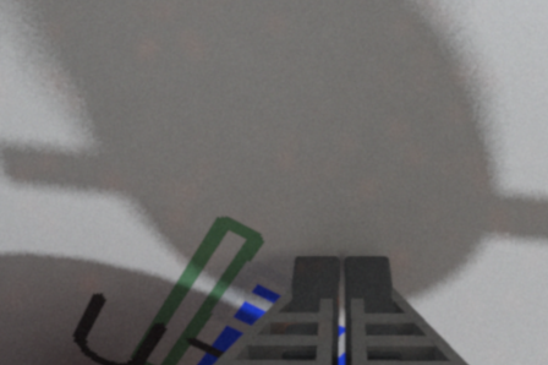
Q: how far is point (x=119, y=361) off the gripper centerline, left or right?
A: left by 2.4 inches
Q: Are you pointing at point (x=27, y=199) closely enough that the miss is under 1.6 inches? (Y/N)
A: N
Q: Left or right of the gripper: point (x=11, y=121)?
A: left
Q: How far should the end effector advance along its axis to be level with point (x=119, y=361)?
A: 0.8 inches
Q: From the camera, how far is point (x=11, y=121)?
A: 4.8 inches
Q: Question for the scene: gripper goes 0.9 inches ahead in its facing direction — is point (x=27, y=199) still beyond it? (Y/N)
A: N
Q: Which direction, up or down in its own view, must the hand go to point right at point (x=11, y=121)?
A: up
